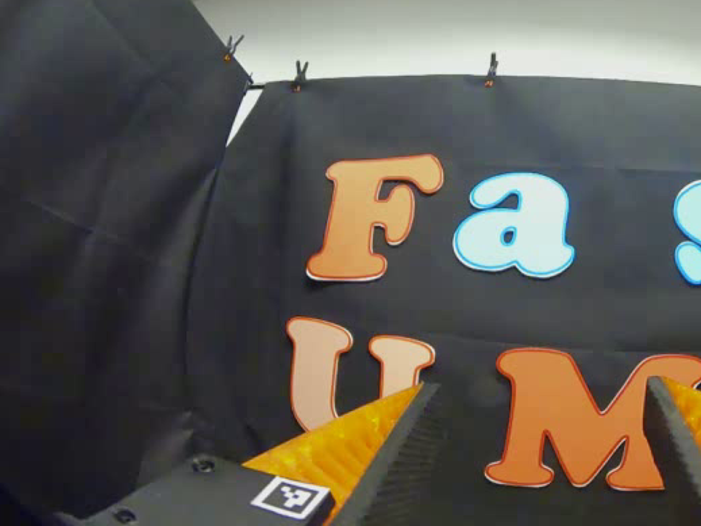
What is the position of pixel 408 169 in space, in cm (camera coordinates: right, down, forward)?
(12.3, -22.9, 91.9)

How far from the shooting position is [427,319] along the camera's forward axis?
0.79 meters

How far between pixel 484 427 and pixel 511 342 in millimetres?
176

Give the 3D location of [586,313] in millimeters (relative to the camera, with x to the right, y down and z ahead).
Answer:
(378, 105, 630)

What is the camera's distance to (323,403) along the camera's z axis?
2.683 feet

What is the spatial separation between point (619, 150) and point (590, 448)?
2.099 feet

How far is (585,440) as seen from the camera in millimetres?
564

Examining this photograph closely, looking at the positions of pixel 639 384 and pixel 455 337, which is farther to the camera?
pixel 455 337

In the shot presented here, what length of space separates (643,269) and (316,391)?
659 mm

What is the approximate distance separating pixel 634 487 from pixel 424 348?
1.472 ft

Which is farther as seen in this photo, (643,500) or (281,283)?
(281,283)

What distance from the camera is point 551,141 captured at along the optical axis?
0.79m

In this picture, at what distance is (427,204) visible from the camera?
879 millimetres

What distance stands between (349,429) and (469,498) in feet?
2.26

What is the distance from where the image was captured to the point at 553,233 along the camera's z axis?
716 mm

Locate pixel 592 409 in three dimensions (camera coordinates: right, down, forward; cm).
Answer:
(34.8, 27.8, 57.1)

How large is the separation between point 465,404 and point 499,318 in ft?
0.61

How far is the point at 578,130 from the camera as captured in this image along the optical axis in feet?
2.50

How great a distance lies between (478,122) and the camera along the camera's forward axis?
908 millimetres

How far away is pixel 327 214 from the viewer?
0.97 metres

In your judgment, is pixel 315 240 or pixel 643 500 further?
pixel 315 240
